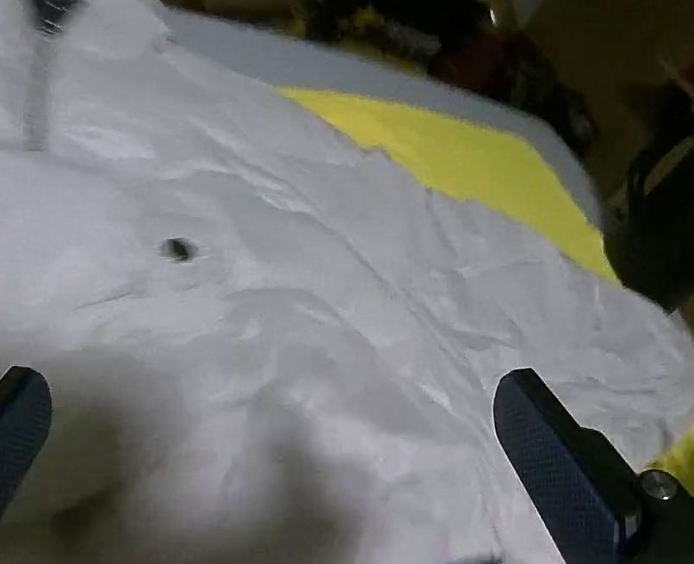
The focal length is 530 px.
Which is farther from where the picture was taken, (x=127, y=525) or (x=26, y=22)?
(x=26, y=22)

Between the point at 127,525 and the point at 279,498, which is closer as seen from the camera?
the point at 127,525

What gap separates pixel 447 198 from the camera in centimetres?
41.8

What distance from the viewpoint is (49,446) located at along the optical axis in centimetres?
16.7

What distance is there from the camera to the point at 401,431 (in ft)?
0.81

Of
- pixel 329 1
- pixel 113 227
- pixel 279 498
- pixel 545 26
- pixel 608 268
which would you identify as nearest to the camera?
pixel 279 498

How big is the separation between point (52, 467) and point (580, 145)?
1.95 meters

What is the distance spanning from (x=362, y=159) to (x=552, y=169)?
1.551 feet

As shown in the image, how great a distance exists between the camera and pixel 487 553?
22.2 cm

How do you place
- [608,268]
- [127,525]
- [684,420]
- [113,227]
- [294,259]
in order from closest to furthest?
[127,525] < [113,227] < [294,259] < [684,420] < [608,268]

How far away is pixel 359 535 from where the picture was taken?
197 millimetres

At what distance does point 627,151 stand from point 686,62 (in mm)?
426

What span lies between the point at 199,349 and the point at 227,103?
0.634 feet

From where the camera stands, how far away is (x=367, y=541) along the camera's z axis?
0.646 ft

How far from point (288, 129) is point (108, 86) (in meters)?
0.13

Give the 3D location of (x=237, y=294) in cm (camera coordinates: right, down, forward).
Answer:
(-5.4, 0.6, 25.6)

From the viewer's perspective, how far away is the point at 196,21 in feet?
1.54

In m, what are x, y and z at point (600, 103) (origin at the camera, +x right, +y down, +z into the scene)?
(1.038, -0.670, 1.859)

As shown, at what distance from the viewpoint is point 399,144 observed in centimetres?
50.6

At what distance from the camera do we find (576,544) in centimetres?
7.9

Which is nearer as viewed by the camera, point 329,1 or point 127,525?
point 127,525

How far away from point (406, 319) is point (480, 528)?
12.6cm

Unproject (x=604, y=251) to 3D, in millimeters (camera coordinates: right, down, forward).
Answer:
(346, -32, 646)
